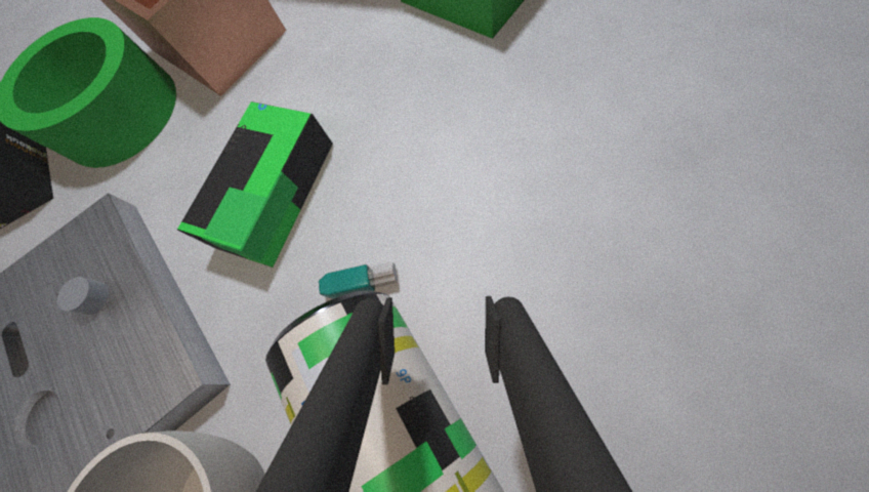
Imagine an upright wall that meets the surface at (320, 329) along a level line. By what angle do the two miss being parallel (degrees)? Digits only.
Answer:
81
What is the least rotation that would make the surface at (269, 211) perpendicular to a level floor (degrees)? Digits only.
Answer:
1
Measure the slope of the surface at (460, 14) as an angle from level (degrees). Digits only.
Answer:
90
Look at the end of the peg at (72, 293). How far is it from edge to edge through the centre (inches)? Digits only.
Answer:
0.8
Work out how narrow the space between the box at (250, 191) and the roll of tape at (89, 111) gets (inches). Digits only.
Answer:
4.0
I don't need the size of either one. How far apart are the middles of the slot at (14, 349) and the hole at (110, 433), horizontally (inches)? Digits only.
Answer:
3.7
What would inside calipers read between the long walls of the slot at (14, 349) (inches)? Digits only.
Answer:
0.4
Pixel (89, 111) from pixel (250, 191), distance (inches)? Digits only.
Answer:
5.7
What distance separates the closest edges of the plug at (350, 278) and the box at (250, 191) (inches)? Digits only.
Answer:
1.6
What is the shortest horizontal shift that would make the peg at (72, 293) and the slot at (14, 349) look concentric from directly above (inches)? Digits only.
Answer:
2.2
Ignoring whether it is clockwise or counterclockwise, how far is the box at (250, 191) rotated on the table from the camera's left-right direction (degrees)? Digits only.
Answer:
71
